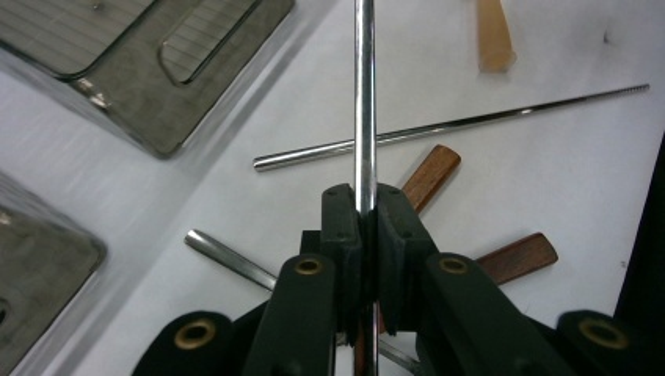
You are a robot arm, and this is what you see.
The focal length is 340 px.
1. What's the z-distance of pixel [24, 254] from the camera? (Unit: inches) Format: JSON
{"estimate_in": 5.5}
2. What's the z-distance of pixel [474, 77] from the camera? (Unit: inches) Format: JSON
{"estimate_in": 8.5}
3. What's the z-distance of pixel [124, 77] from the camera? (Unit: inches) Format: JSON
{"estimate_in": 5.8}
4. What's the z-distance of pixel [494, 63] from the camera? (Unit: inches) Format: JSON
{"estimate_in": 8.2}
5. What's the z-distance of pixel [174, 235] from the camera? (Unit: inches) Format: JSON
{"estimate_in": 7.4}
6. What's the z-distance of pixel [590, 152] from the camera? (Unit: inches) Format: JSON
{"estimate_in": 7.6}
